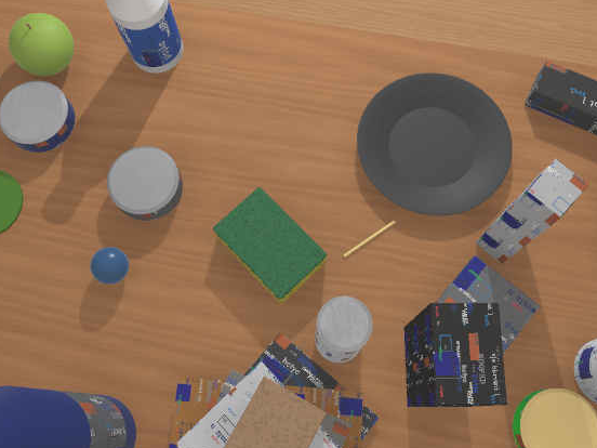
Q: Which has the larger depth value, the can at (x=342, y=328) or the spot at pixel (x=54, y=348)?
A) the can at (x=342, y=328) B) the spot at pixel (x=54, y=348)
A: B) the spot at pixel (x=54, y=348)
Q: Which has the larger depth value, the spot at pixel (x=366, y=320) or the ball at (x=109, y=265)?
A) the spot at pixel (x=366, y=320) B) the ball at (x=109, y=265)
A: B) the ball at (x=109, y=265)
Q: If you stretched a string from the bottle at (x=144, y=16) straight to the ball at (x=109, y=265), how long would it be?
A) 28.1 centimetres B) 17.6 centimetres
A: A) 28.1 centimetres
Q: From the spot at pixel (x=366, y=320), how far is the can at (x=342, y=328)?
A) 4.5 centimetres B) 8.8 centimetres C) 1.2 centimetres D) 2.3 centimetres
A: D) 2.3 centimetres
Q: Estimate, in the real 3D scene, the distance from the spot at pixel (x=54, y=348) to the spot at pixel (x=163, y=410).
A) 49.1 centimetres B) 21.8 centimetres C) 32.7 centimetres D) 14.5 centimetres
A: D) 14.5 centimetres
